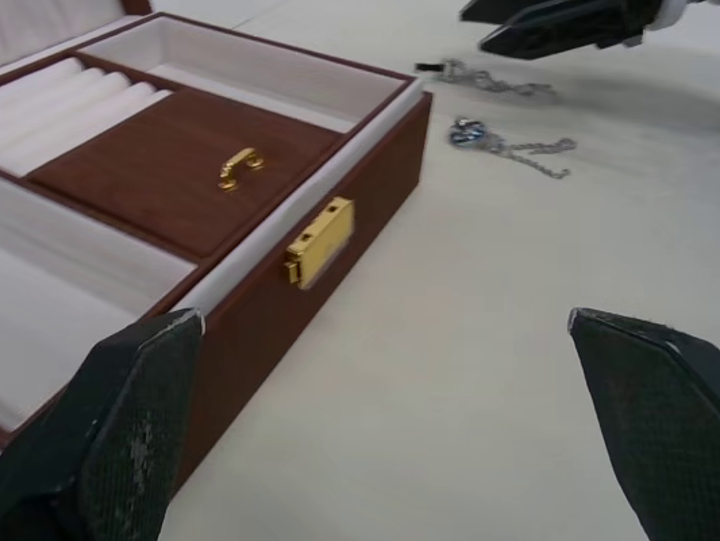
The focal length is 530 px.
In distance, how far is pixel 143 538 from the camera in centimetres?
6.9

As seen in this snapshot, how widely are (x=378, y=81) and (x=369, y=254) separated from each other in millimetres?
86

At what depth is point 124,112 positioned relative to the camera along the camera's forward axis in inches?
8.84

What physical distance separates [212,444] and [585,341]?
12.1cm

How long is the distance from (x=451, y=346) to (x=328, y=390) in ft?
0.17

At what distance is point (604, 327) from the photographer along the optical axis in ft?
0.29

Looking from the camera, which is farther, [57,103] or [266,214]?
[57,103]

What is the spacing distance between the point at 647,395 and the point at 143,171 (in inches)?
6.60

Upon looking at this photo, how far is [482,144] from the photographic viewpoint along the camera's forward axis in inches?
12.41

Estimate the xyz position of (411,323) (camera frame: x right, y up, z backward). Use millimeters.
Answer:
(20, -21, -211)

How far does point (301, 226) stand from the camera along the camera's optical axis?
0.18 meters

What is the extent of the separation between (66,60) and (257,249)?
17.5 centimetres

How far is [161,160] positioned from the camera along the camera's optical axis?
191 millimetres

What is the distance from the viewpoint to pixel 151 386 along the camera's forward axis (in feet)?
0.24

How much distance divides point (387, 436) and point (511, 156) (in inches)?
7.65

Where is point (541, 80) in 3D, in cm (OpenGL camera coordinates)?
(12.9, 13.5, -38.4)

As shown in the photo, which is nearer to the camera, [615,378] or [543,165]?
[615,378]

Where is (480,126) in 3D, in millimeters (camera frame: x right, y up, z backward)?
(72, 86, -322)

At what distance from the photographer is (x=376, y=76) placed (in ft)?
0.84

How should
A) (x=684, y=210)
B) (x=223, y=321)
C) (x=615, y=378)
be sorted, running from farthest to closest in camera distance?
1. (x=684, y=210)
2. (x=223, y=321)
3. (x=615, y=378)

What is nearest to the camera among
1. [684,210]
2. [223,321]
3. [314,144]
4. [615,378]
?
[615,378]

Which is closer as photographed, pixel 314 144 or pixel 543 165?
pixel 314 144

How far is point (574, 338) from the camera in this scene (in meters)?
0.10
